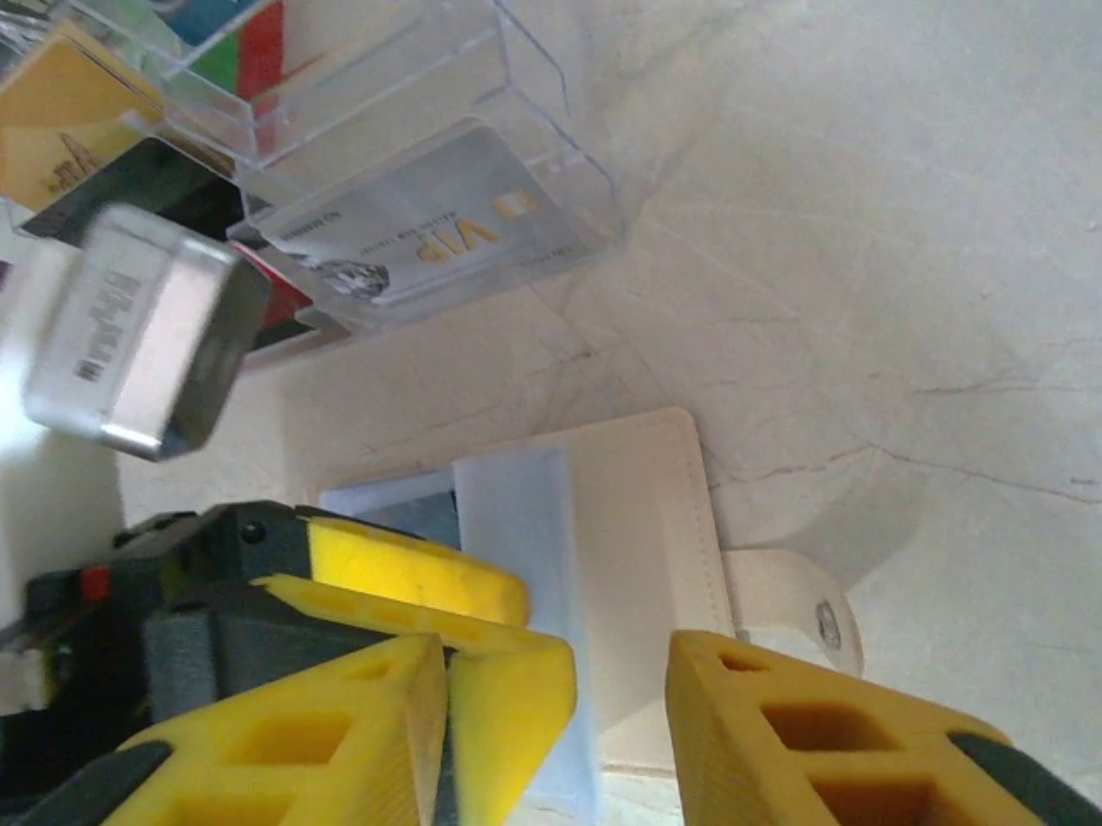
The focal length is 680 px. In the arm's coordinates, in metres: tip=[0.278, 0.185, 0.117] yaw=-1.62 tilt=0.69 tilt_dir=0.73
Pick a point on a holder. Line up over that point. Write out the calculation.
Holder: at (629, 518)
Spot straight below the gripper: (747, 546)
Gap right in the image ≈ -0.034 m
Gap up in the image ≈ 0.005 m
Image right, in the arm's axes = (cos(yaw), sin(yaw)) = (cos(-1.62), sin(-1.62)) = (-0.049, -0.999)
Image up, in the arm's axes = (-sin(yaw), cos(yaw)) = (0.999, -0.049)
Move = gap right × image right + gap up × image up = -0.034 × (-0.049, -0.999) + 0.005 × (0.999, -0.049) = (0.007, 0.034) m
Goal = tip + move = (0.278, 0.185) + (0.007, 0.034) = (0.285, 0.219) m
Distance to move = √(0.007² + 0.034²) = 0.035 m
Already lined up (within 0.02 m)? 0.035 ≥ 0.02, so no
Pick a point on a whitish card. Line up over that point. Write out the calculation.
Whitish card: at (415, 233)
Spot straight below the gripper: (747, 546)
Gap right in the image ≈ -0.088 m
Gap up in the image ≈ 0.091 m
Image right, in the arm's axes = (cos(yaw), sin(yaw)) = (cos(-1.62), sin(-1.62)) = (-0.049, -0.999)
Image up, in the arm's axes = (-sin(yaw), cos(yaw)) = (0.999, -0.049)
Move = gap right × image right + gap up × image up = -0.088 × (-0.049, -0.999) + 0.091 × (0.999, -0.049) = (0.095, 0.083) m
Goal = tip + move = (0.278, 0.185) + (0.095, 0.083) = (0.373, 0.268) m
Distance to move = √(0.095² + 0.083²) = 0.126 m
Already lined up (within 0.02 m)? 0.126 ≥ 0.02, so no
